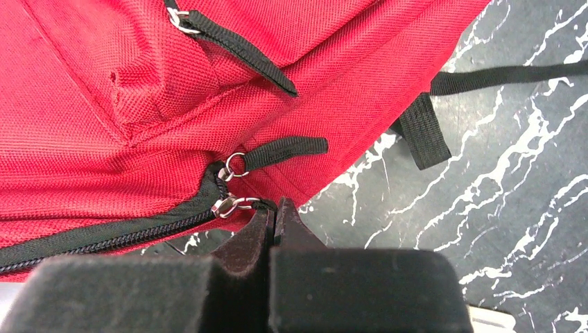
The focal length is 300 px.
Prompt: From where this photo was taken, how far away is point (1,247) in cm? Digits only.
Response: 10.9

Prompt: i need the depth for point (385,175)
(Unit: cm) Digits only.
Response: 27.7

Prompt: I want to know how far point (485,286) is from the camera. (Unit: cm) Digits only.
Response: 28.4

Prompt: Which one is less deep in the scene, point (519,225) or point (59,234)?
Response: point (59,234)

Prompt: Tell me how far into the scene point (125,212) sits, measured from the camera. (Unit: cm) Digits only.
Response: 11.5

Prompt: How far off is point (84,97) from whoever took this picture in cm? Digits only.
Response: 12.1

